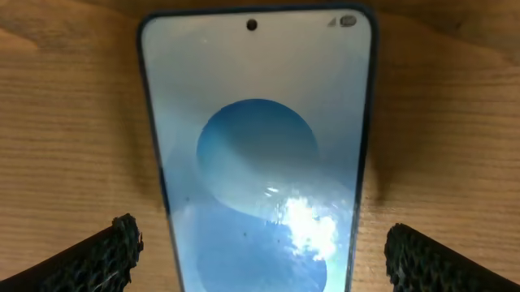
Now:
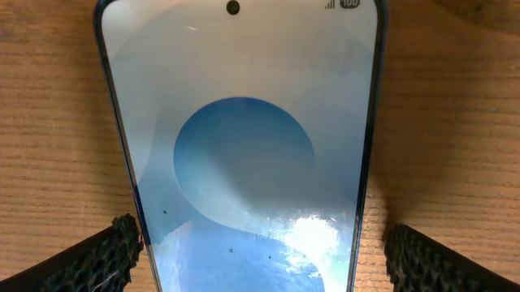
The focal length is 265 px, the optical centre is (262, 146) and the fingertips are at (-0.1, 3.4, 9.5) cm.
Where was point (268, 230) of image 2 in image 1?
[278, 215]
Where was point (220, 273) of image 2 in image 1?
[233, 255]
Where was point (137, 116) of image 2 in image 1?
[168, 115]
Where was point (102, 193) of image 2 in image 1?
[130, 183]
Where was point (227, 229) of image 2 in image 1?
[240, 215]
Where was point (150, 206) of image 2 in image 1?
[174, 194]
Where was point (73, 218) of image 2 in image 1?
[103, 205]
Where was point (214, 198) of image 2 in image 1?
[231, 186]
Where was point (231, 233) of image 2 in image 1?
[244, 218]
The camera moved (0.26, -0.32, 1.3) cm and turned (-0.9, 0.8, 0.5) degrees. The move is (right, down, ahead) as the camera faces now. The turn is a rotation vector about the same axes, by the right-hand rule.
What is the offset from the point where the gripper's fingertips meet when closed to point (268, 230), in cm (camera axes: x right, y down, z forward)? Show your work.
In image 1: (278, 215)
Lens distortion: small
Corrected for the turn = (278, 215) rotated by (0.9, -0.8, -0.5) degrees = (275, 210)
Parallax in y = 210 − 230 = -20 px
Pixels from centre = 210 − 146 = 64 px
Depth = (focal length × move down − pixels from centre × move ahead) ÷ parallax = (265 × (-0.32) − 64 × 1.3) ÷ (-20) = (-84.8 − 83.2) ÷ (-20) = -168 ÷ (-20) = 8.4 cm
Right of the camera = (x − centre x) × depth ÷ focal length = (268 − 262) × 8.4 ÷ 265 = 0.2 cm
Down from the camera = (y − centre y) × depth ÷ focal length = (230 − 146) × 8.4 ÷ 265 = 2.7 cm
From the fingertips = (right, down, depth) − fingertips = (0.2, 2.7, 8.4) − (-0.1, 3.4, 9.5) = (0.3, -0.7, -1.1) cm
Between the fingers? maybe
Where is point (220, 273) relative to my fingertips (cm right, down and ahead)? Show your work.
In image 1: (233, 255)
Lens distortion: small, but the parallax is too slight for a reliable depth
Estimated depth ≈ 9.8 cm
Right of the camera = (x − centre x) × depth ÷ focal length = (220 − 262) × 9.8 ÷ 265 = -1.6 cm
Down from the camera = (y − centre y) × depth ÷ focal length = (273 − 146) × 9.8 ÷ 265 = 4.7 cm
From the fingertips = (right, down, depth) − fingertips = (-1.6, 4.7, 9.8) − (-0.1, 3.4, 9.5) = (-1.5, 1.3, 0.3) cm
Between the fingers? maybe
